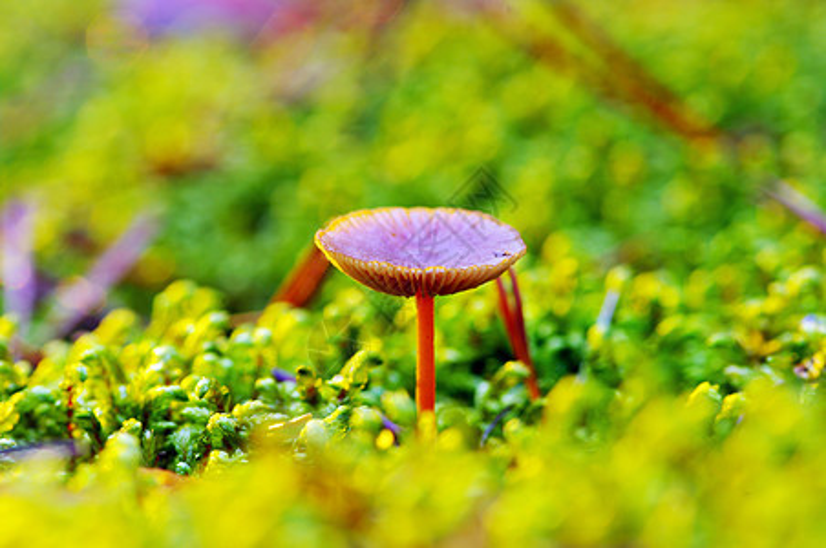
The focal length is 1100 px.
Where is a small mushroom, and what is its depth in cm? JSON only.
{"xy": [421, 262], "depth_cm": 12.5}
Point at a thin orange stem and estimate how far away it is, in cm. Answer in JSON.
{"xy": [426, 355], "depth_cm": 12.3}
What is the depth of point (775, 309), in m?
0.14
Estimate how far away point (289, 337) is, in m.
0.15
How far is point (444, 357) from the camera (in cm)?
14.5
